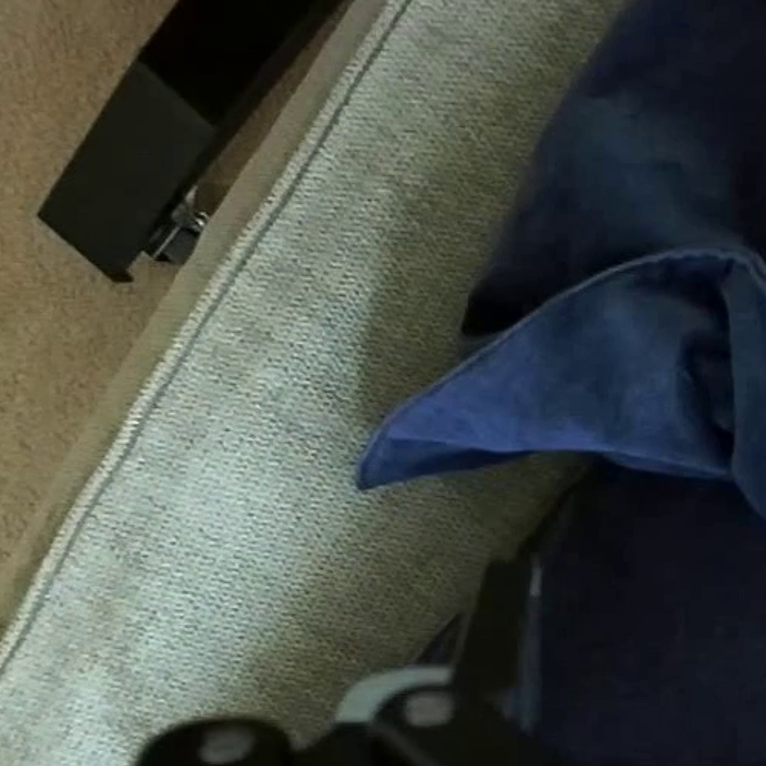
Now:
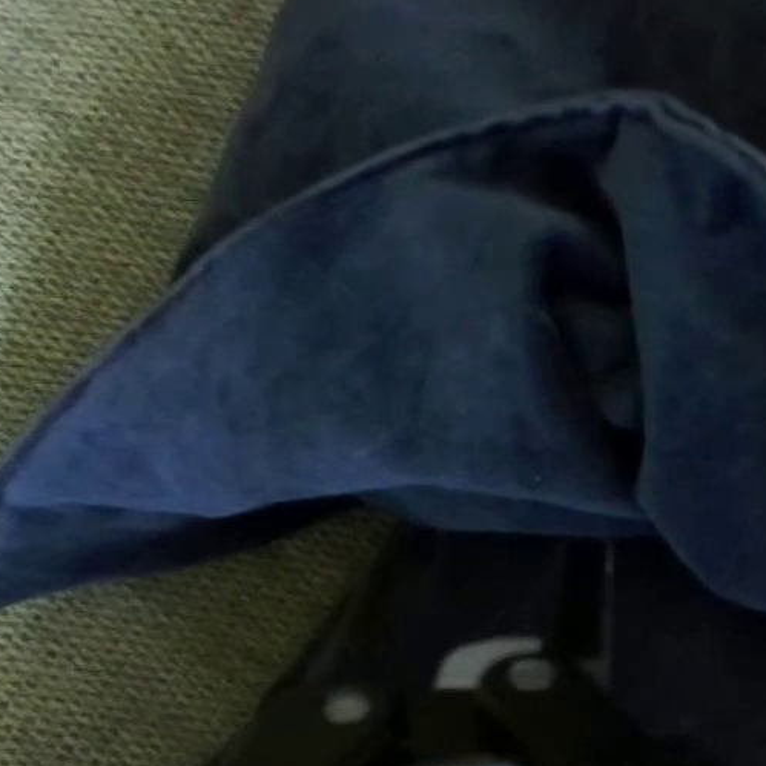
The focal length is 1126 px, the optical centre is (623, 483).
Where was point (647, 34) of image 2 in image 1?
[763, 165]
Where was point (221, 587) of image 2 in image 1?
[490, 479]
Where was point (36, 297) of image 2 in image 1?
[386, 300]
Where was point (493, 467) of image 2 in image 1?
[655, 447]
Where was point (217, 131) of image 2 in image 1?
[493, 195]
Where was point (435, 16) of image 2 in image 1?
[633, 154]
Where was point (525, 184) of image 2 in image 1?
[680, 292]
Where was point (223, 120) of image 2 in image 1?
[497, 188]
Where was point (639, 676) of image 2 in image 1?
[728, 559]
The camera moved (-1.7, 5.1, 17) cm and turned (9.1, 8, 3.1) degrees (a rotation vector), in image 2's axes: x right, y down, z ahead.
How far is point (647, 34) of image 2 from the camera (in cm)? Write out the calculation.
Same point in image 1: (763, 165)
Lens distortion: small
With the camera's turn undone = (763, 165) rotated by (-9.1, -8, -3.1) degrees = (591, 350)
Parallax in y = 350 − 34 = 316 px
Pixels from centre = 350 − 483 = -133 px
Depth = (focal length × move down − pixels from centre × move ahead) ÷ parallax = (1126 × 5.1 − (-133) × 17) ÷ 316 = (5742.6 − (-2261)) ÷ 316 = 8003.6 ÷ 316 = 25.3 cm
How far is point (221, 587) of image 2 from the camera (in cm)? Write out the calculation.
Same point in image 1: (490, 479)
Lens distortion: small
With the camera's turn undone = (490, 479) rotated by (-9.1, -8, -3.1) degrees = (329, 674)
Parallax in x = 329 − 221 = 108 px
Pixels from centre = 329 − 623 = -294 px
Depth = (focal length × move right − pixels from centre × move ahead) ÷ parallax = (1126 × (-1.7) − (-294) × 17) ÷ 108 = (-1914.2 − (-4998)) ÷ 108 = 3083.8 ÷ 108 = 28.6 cm
